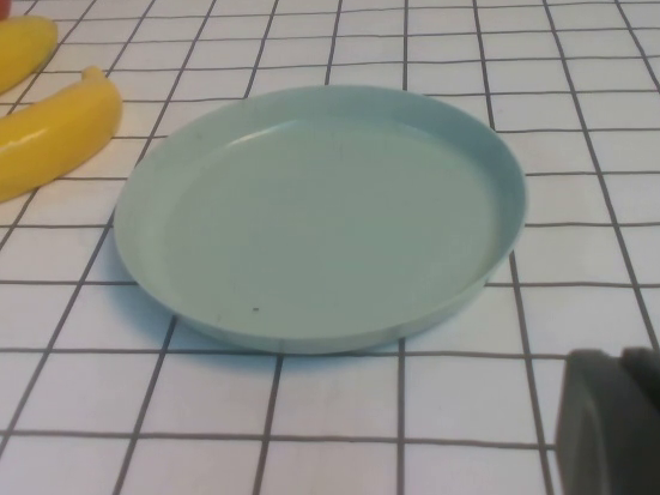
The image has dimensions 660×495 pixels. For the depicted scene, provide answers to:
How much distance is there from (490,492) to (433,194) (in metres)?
0.169

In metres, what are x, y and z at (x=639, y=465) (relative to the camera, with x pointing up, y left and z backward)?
(-0.025, -0.035, -0.082)

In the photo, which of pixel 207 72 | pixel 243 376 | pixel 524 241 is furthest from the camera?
pixel 207 72

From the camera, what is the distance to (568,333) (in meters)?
0.305

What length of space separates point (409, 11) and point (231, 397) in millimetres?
373

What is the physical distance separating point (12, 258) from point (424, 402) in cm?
22.2

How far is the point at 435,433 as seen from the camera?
0.893 ft

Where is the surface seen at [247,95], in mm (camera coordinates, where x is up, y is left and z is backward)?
(100, 54, -482)

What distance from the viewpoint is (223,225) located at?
0.372 metres

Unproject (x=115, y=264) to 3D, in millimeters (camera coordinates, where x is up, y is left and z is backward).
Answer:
(-8, 105, -361)

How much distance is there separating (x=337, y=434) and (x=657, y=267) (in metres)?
0.168

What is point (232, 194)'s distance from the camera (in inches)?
15.38

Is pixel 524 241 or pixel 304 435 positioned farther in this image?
pixel 524 241

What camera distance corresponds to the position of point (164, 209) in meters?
0.382

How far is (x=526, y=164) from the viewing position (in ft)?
1.312

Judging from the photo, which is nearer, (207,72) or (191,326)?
(191,326)

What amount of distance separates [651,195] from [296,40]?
281 millimetres

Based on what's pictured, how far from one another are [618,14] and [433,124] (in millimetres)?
210

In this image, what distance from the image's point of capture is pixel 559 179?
0.388m

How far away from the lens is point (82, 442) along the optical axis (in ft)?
0.929

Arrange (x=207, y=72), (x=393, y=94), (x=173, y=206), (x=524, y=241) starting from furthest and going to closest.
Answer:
(x=207, y=72) → (x=393, y=94) → (x=173, y=206) → (x=524, y=241)

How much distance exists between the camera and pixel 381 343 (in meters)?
0.308

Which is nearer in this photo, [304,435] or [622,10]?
[304,435]
